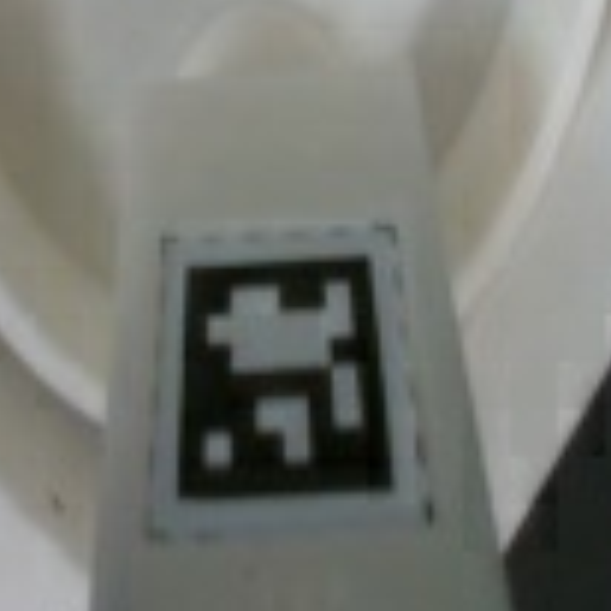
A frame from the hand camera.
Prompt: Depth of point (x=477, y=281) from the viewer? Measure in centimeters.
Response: ~14.1 centimeters.

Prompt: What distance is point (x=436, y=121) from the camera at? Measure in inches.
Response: ~6.0 inches.

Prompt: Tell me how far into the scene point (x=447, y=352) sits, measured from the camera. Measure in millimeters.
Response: ~88 millimeters.

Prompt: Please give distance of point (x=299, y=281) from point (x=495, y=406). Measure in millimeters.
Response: ~62 millimeters.

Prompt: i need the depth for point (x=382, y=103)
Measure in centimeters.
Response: ~10.4 centimeters.

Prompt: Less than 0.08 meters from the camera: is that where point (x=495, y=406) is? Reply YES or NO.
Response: NO.

